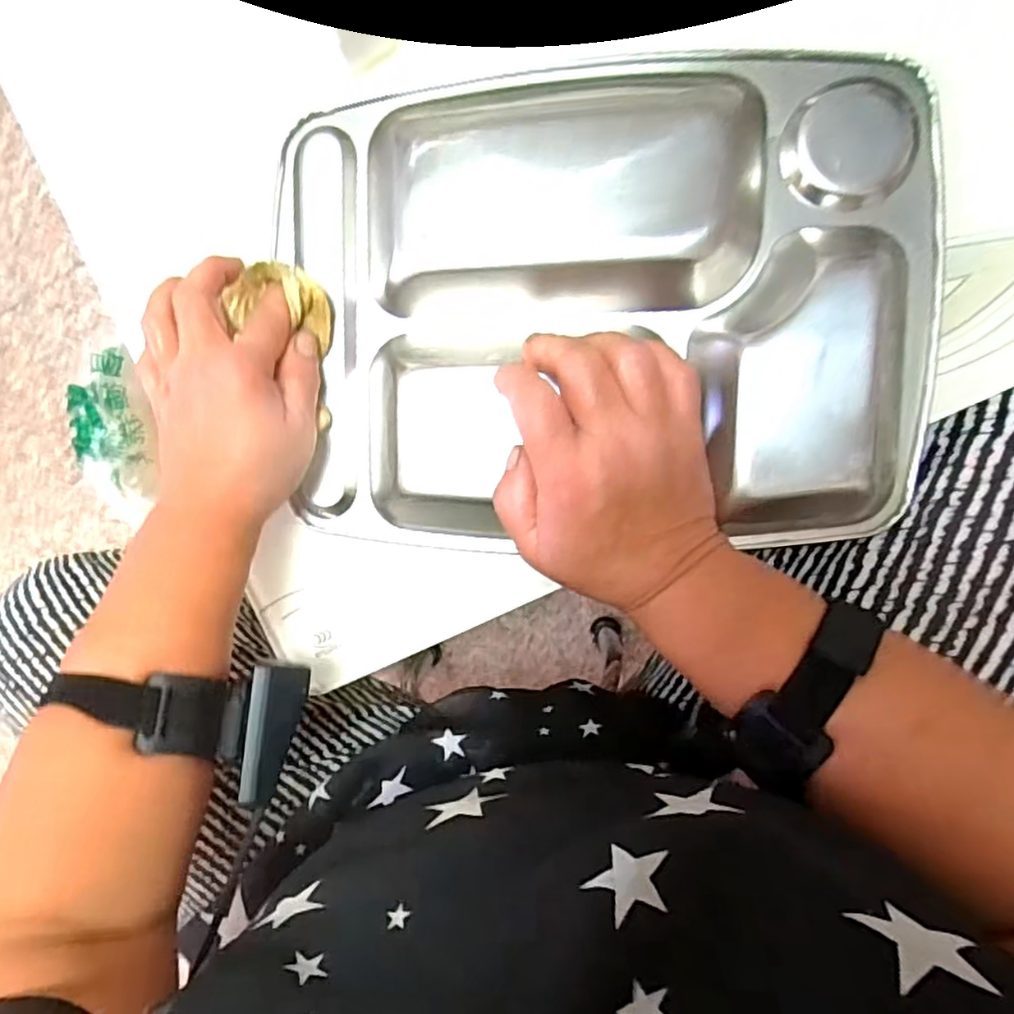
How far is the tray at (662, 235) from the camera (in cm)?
34.8
